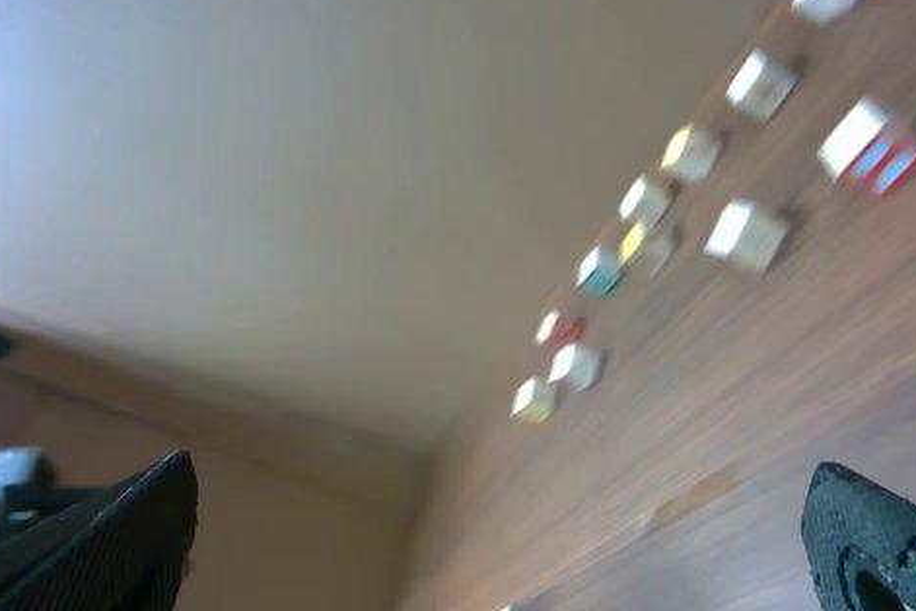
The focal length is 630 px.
Q: Suppose the image is cut down the middle and the two halves trade places. Would the white cube at column 747, row 238 then sit in the right-hand half?
A: no
Q: To hold on to the red-edged cube at column 872, row 154 with a single half-width crop, which side should I cut away, right or left?
A: left
Q: Trimming one side off the image so that the red-edged cube at column 872, row 154 stays in, which side goes, the left or right?
A: left
